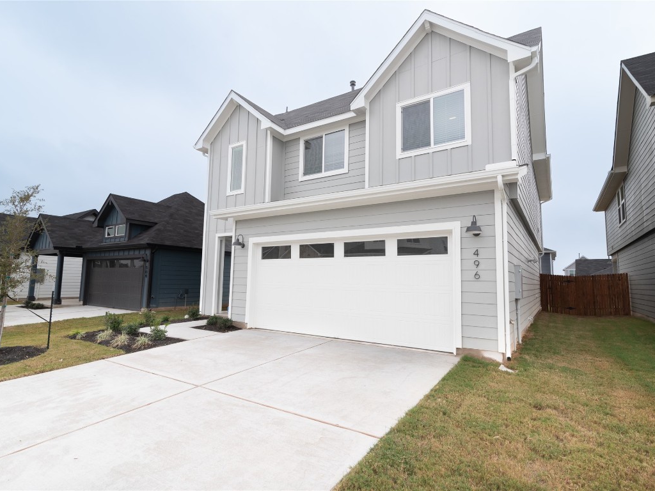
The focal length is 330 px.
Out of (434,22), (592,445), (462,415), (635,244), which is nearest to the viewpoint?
(592,445)

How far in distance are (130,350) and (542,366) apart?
722 cm

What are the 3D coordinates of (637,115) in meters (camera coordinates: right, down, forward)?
(10.28, -4.32, 10.87)

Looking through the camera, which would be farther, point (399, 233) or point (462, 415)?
point (399, 233)

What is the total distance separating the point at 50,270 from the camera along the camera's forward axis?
2030 centimetres

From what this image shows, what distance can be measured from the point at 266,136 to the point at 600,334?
1048cm

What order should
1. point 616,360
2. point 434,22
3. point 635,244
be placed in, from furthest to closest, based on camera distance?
point 635,244, point 434,22, point 616,360

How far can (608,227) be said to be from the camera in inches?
676

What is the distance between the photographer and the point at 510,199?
6.12 metres

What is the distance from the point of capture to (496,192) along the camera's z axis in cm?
559

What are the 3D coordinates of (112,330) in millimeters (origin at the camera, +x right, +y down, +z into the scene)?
(-4968, 1969, 7816)

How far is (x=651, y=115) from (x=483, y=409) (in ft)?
36.1

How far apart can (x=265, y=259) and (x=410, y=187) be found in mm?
4272

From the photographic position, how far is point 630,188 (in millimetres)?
12460

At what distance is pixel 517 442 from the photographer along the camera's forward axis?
283 cm

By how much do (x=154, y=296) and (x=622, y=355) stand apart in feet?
45.9

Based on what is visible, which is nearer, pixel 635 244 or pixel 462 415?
pixel 462 415

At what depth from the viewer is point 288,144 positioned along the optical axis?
10180 millimetres

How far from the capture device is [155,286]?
13.1m

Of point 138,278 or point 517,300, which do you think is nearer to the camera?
point 517,300

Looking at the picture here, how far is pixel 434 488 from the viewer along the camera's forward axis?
224 cm

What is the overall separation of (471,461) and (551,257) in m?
38.6

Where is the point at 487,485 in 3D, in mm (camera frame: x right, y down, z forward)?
(1100, 1646, 2269)
